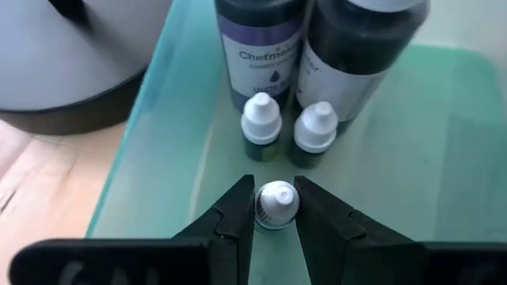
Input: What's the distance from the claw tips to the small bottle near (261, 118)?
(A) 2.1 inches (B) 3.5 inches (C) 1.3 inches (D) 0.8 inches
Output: C
